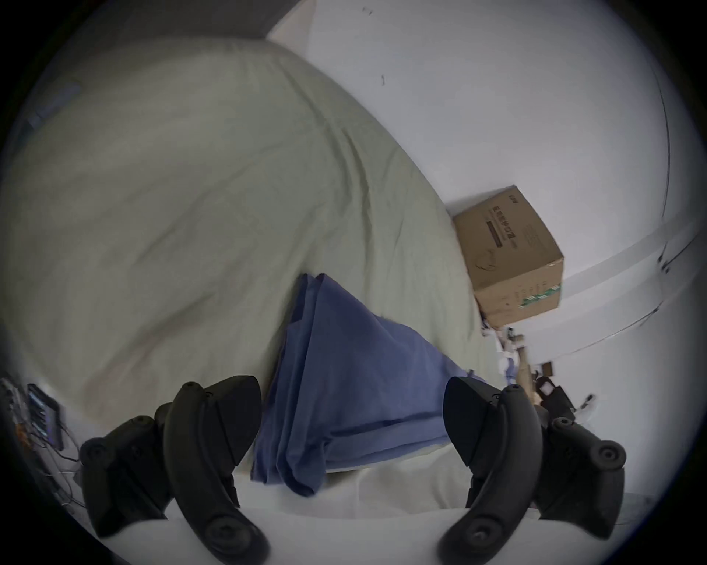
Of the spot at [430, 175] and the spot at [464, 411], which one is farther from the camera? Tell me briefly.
The spot at [430, 175].
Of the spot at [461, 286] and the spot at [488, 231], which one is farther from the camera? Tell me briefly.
The spot at [488, 231].
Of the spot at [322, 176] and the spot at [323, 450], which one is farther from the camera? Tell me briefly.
The spot at [322, 176].
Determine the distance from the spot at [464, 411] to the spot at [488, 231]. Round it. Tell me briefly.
122 centimeters
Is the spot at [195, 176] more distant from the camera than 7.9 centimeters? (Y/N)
Y
